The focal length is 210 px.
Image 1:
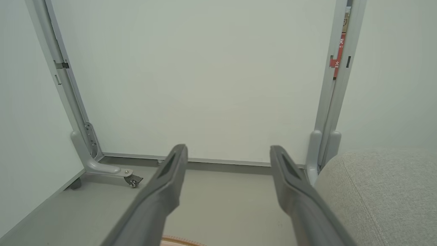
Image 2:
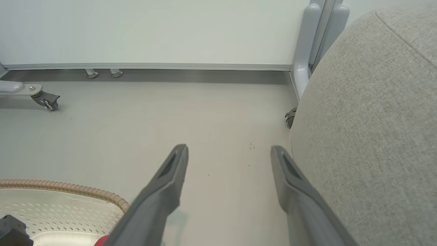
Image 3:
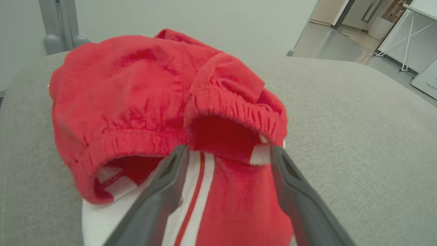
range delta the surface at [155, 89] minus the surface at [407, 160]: -183mm
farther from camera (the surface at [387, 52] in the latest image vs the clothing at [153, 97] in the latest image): The surface at [387, 52] in the latest image
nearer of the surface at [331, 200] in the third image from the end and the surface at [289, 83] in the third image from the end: The surface at [331, 200] in the third image from the end
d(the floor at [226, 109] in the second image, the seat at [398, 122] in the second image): 466mm
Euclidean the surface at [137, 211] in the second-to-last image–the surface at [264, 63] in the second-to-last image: 592mm
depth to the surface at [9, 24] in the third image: 489mm
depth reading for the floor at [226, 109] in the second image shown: 587mm
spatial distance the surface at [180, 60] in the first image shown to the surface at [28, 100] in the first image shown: 497mm
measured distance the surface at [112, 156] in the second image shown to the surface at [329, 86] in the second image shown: 475mm
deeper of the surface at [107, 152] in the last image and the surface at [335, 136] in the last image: The surface at [335, 136] in the last image
